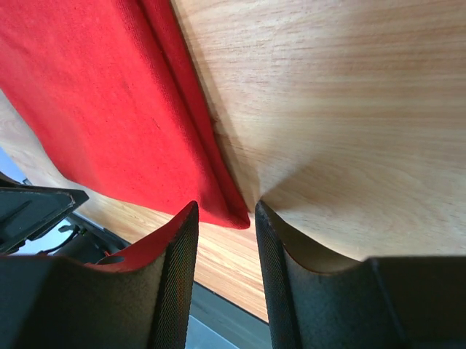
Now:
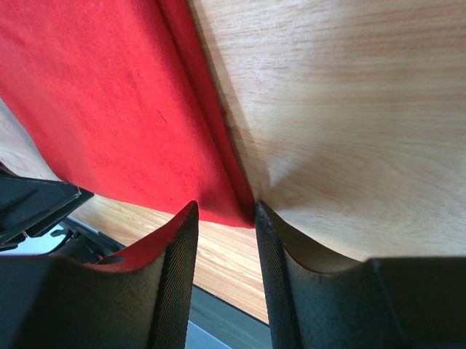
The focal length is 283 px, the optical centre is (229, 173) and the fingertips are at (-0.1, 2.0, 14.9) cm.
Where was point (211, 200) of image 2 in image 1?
[203, 202]
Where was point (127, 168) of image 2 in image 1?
[126, 170]
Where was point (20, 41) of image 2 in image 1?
[25, 50]
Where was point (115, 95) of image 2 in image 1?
[113, 103]
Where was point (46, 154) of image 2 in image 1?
[52, 154]
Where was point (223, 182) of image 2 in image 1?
[213, 186]
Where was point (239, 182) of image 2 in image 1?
[228, 186]
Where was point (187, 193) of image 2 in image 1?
[182, 196]
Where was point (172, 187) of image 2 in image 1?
[168, 189]
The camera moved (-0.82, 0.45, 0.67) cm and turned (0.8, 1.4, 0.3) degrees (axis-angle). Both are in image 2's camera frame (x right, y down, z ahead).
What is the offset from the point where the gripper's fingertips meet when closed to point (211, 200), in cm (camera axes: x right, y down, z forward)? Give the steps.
In image 1: (203, 202)
Lens distortion: small
With the camera's turn undone = (203, 202) rotated by (-0.8, -1.4, -0.3) degrees = (196, 206)
Shift in x = 196 - 211 = -15 px
Pixels from centre = 196 - 229 = -33 px
Depth = (focal length * move right - pixels from centre * move ahead) / shift = (283 * (-0.82) - (-33) * 0.67) / (-15) = (-232.06 - (-22.11)) / (-15) = -209.95 / (-15) = 14.0 cm
Right of the camera = (x - centre x) * depth / focal length = (211 - 229) * 14.0 / 283 = -0.9 cm
Down from the camera = (y - centre y) * depth / focal length = (200 - 173) * 14.0 / 283 = 1.3 cm
Offset = (right, down, depth) - fingertips = (-0.9, 1.3, 14.0) - (-0.1, 2.0, 14.9) = (-0.8, -0.7, -0.9) cm
If I closed now, would that point be between the fingertips? maybe
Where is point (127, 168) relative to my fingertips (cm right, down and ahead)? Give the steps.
In image 1: (126, 170)
Lens distortion: small
With the camera's turn undone = (126, 170) rotated by (-0.8, -1.4, -0.3) degrees = (118, 175)
Shift in x = 118 - 127 = -9 px, too small to triangulate
Estimated depth ≈ 17.7 cm
Right of the camera = (x - centre x) * depth / focal length = (127 - 229) * 17.7 / 283 = -6.4 cm
Down from the camera = (y - centre y) * depth / focal length = (168 - 173) * 17.7 / 283 = -0.3 cm
Offset = (right, down, depth) - fingertips = (-6.4, -0.3, 17.7) - (-0.1, 2.0, 14.9) = (-6.3, -2.3, 2.8) cm
If I closed now, would that point be between the fingertips? no
